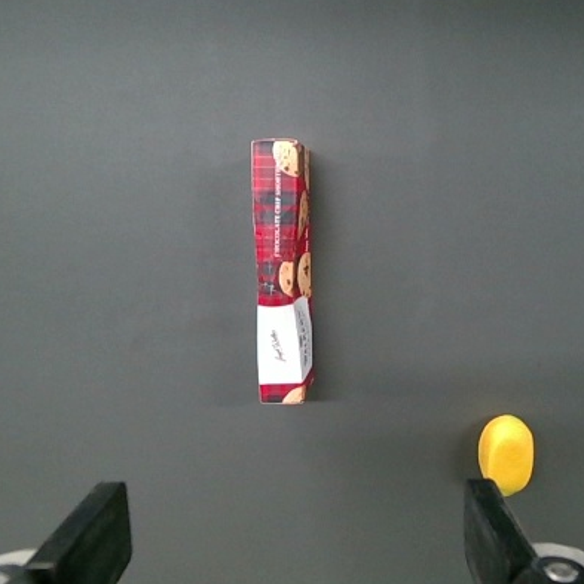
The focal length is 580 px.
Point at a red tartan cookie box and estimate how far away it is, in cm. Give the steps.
Location: (278, 159)
Opposite edges: (279, 138), (286, 401)
Apparent size = √((286 − 279)² + (401 − 138)²) = 263 px
True size ≈ 23.4 cm
Distance = focal length × true size / apparent size = 580 × 23.4 / 263 = 51.6 cm
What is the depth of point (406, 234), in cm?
58.7
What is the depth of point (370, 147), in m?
0.578
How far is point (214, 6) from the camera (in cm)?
56.6
